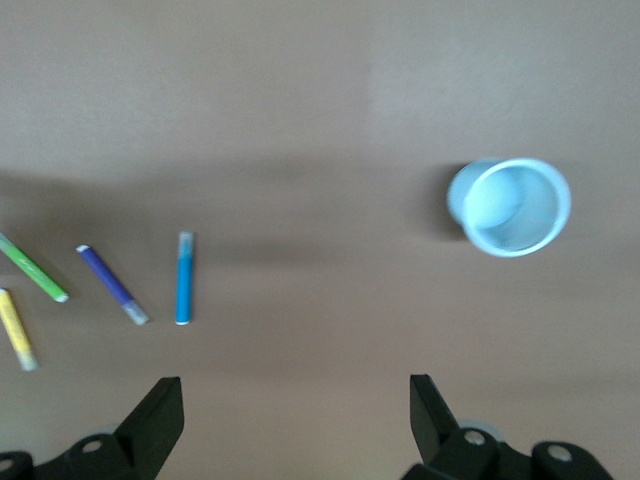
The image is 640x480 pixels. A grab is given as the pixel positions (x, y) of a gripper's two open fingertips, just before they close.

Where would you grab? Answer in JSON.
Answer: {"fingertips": [[473, 247], [474, 159]]}

